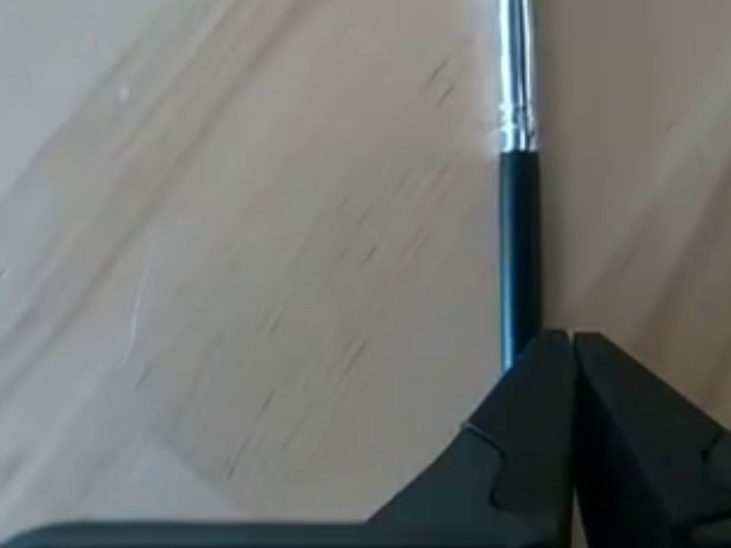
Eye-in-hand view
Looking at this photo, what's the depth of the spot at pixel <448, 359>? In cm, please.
About 12 centimetres from the camera.
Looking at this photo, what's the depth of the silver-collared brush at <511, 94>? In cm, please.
About 12 centimetres from the camera.
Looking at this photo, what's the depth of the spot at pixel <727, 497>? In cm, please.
About 6 centimetres from the camera.
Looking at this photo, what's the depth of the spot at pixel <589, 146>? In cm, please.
About 12 centimetres from the camera.
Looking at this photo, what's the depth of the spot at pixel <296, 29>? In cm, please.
About 13 centimetres from the camera.
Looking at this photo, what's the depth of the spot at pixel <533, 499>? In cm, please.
About 6 centimetres from the camera.
